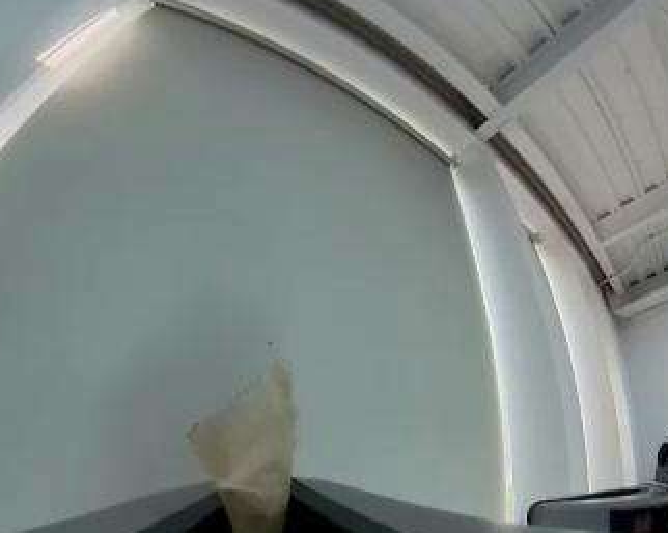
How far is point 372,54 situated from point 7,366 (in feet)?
5.382

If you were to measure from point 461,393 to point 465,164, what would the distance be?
1.336 m

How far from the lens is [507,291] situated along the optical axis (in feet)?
4.257

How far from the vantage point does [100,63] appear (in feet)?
2.067

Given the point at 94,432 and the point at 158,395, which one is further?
the point at 158,395

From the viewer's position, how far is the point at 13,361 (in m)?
0.264

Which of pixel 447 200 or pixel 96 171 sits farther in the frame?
pixel 447 200

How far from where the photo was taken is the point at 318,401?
21.28 inches

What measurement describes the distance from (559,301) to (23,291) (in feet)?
8.886

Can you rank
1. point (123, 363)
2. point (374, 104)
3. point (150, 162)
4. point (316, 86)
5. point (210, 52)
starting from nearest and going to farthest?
point (123, 363)
point (150, 162)
point (210, 52)
point (316, 86)
point (374, 104)

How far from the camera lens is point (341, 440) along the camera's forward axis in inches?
20.80

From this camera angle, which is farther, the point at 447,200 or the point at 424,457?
the point at 447,200

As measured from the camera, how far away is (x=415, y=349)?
804 millimetres

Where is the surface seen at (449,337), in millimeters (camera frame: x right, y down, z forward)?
(357, 206, 945)

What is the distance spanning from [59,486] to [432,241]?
1223mm

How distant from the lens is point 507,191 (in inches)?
65.75

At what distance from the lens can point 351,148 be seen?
113.7 cm

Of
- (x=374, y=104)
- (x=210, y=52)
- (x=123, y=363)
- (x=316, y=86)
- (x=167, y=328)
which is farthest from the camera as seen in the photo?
(x=374, y=104)

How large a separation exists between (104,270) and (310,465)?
1.557ft

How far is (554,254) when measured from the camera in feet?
7.370

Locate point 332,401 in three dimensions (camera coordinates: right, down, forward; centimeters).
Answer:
(0.4, 25.4, 56.1)

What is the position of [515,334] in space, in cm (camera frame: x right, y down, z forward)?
(73.0, 24.7, 118.8)

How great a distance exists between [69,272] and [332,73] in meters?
1.378
